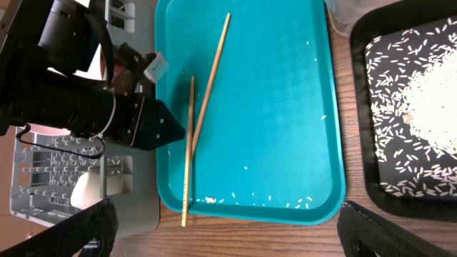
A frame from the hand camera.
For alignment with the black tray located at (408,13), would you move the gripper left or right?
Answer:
right
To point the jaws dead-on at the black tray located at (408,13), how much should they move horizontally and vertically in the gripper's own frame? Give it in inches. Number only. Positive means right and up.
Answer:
6.5, 3.1
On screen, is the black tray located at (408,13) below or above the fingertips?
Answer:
above
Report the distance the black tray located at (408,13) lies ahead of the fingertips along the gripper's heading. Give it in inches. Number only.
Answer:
6.5
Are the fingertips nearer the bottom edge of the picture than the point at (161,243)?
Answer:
no
